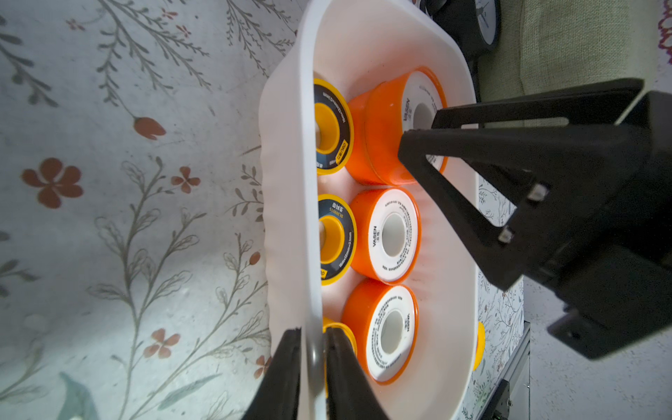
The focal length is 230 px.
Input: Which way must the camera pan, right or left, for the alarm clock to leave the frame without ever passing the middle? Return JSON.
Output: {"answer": "left"}
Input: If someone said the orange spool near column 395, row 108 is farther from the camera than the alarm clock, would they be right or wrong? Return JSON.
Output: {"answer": "wrong"}
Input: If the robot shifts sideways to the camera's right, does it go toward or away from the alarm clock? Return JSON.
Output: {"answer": "toward"}
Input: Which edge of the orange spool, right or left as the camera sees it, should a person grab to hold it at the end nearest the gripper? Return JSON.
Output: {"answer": "left"}
